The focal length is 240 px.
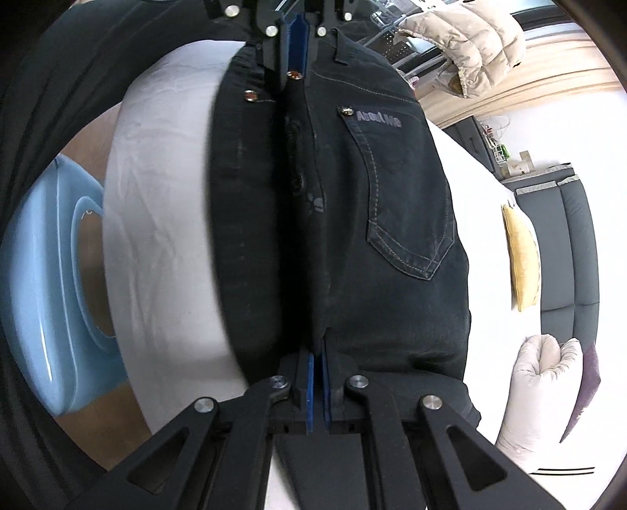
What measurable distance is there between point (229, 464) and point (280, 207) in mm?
139

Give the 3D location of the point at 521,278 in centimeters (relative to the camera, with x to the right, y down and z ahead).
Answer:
(79.8, 3.1, 67.6)

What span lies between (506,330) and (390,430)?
32.19 inches

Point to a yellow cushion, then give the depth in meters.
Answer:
[519, 258], 0.683 meters

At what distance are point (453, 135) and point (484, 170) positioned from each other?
1227 mm

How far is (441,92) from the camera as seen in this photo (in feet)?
3.497

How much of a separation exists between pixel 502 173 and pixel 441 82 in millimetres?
958

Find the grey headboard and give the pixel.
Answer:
(568, 251)

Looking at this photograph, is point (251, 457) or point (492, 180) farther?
point (492, 180)

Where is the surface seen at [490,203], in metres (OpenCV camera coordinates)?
(0.535, -0.202, 0.574)

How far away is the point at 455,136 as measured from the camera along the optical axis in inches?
58.03

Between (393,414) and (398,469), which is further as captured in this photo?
(393,414)

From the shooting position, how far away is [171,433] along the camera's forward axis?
2.08 inches

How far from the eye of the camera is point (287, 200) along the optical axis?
15.2 centimetres

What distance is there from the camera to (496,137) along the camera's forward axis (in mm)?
1346

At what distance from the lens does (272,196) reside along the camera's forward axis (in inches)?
5.87

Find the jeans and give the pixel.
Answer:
[392, 235]

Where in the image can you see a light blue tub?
(47, 290)

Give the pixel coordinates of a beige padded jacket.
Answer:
(470, 42)

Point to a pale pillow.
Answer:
(544, 396)

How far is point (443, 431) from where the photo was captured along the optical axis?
0.053 metres

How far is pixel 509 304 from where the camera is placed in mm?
631

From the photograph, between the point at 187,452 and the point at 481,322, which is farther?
the point at 481,322
